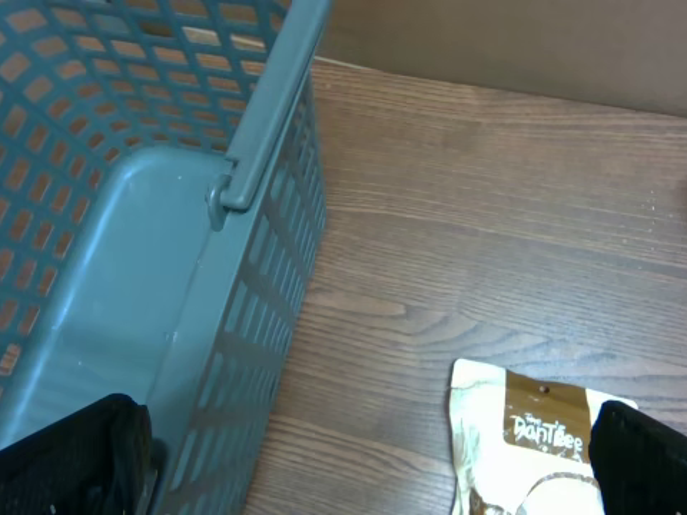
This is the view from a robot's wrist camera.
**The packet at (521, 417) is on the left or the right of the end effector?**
Right.

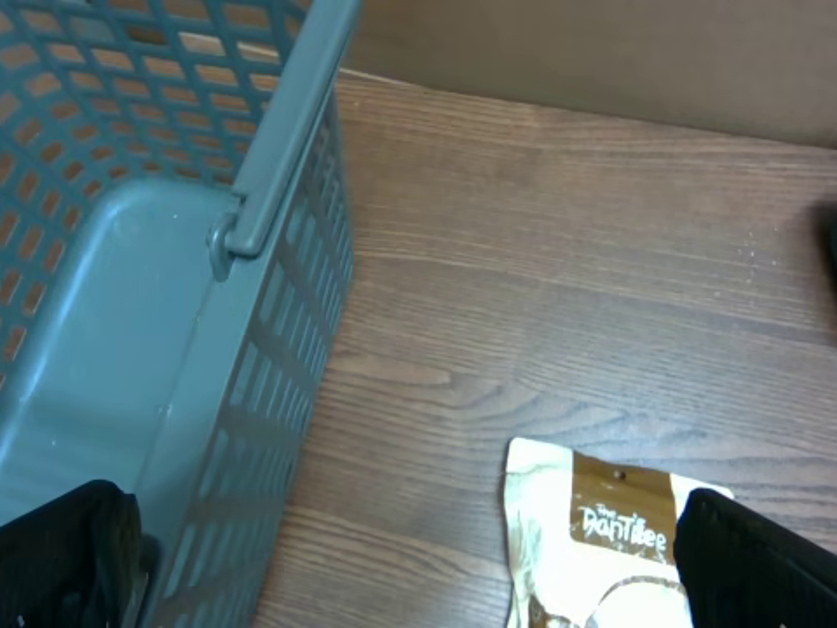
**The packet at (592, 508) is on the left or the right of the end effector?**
Right.

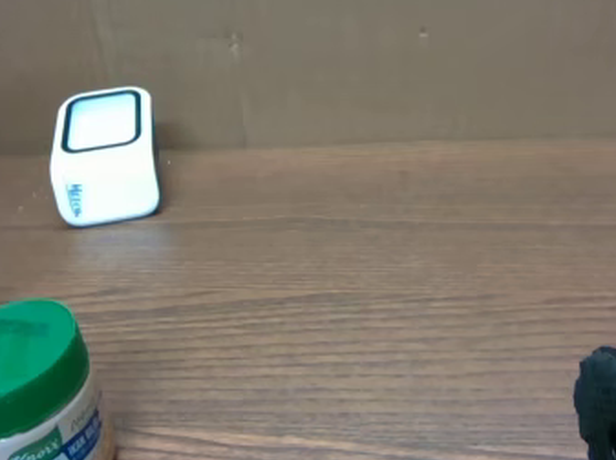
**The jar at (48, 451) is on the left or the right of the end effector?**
Left.

